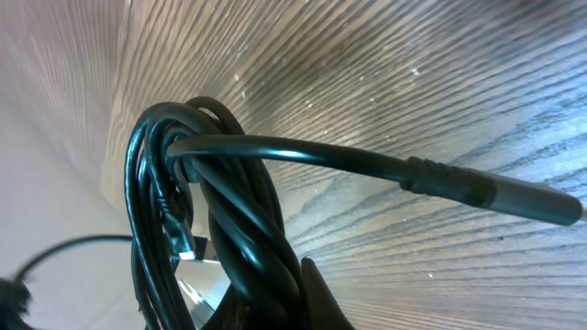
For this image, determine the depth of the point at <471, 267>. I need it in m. I'd say 0.153 m.
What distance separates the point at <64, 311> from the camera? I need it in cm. 61.9 cm.
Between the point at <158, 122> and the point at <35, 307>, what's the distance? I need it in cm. 74.7 cm or so.
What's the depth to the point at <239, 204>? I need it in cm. That's 7.2 cm.
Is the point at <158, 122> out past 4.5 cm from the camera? Yes
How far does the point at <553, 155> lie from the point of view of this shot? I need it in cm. That's 10.0 cm.
